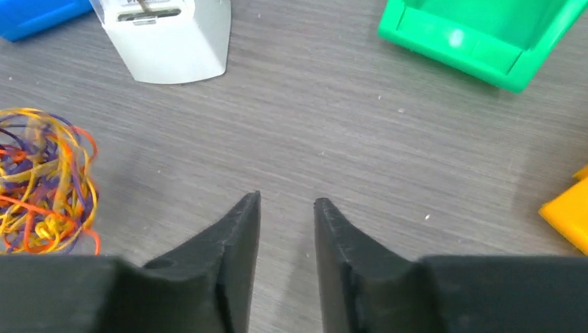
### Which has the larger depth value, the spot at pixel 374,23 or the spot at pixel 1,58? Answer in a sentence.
Of the spot at pixel 374,23 and the spot at pixel 1,58, the one sitting further away is the spot at pixel 1,58.

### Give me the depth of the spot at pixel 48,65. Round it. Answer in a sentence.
The image puts the spot at pixel 48,65 at a depth of 0.36m.

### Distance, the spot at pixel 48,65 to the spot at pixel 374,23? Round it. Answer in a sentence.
Between the spot at pixel 48,65 and the spot at pixel 374,23, the distance is 0.34m.

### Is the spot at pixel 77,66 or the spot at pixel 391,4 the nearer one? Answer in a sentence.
Checking the spot at pixel 77,66 against the spot at pixel 391,4, the one with less depth is the spot at pixel 391,4.

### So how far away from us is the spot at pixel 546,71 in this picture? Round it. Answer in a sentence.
The spot at pixel 546,71 has a depth from the camera of 0.28m.

